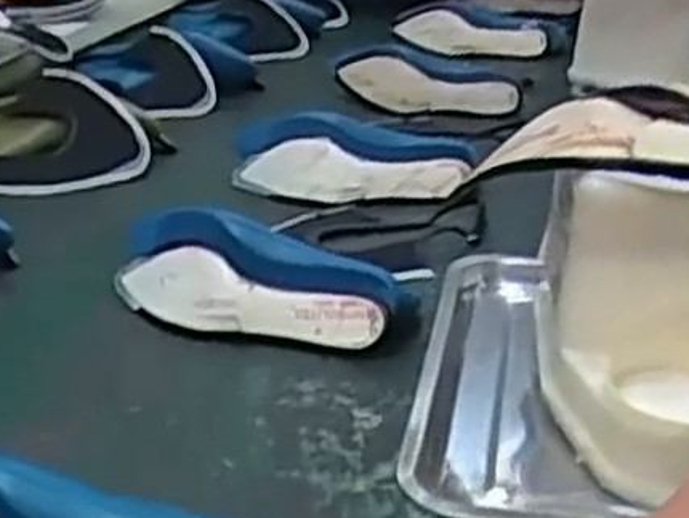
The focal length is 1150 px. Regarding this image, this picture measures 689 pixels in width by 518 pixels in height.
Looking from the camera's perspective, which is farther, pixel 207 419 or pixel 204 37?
pixel 204 37

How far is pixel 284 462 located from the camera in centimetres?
81.3

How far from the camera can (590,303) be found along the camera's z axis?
0.716 metres

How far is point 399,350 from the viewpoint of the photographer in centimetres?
96.8

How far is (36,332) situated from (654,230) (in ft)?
1.935

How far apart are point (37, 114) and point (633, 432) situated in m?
0.999

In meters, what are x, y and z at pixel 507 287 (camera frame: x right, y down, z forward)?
(0.135, 0.024, 0.975)

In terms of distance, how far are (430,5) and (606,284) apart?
5.292 ft

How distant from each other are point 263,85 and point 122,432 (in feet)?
3.693

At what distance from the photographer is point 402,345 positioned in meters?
0.973

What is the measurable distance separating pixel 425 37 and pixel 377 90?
0.474m

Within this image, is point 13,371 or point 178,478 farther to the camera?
point 13,371

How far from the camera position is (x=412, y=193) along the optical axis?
4.451 feet

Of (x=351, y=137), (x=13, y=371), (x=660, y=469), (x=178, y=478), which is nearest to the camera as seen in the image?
(x=660, y=469)

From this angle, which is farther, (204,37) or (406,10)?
(406,10)

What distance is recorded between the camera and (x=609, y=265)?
2.335 ft

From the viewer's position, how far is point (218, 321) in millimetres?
1006

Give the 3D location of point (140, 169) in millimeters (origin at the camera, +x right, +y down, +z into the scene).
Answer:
(-259, -114, 1444)

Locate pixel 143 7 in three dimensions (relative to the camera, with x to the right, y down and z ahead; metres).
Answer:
(-0.420, -0.525, 2.381)

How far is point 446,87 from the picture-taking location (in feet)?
5.720

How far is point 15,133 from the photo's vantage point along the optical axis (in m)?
1.467

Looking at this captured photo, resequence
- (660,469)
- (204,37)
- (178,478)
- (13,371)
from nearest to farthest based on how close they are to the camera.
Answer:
1. (660,469)
2. (178,478)
3. (13,371)
4. (204,37)

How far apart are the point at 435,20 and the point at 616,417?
1.595m
